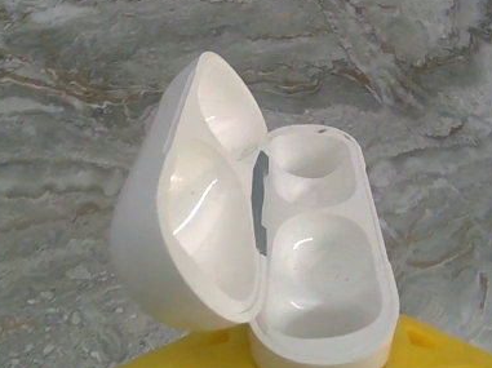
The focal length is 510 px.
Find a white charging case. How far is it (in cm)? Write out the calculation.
Pixel: (244, 225)
Endpoints: (147, 136), (389, 347)
Span in pixels = √((389 − 147)² + (347 − 136)²) = 321 px
Physical span ≈ 4.4 cm
Depth = focal length × physical span / span in pixels = 510 × 4.4 / 321 = 7.0 cm
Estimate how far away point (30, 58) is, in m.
0.294
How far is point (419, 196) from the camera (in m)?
0.327
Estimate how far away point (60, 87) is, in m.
0.289
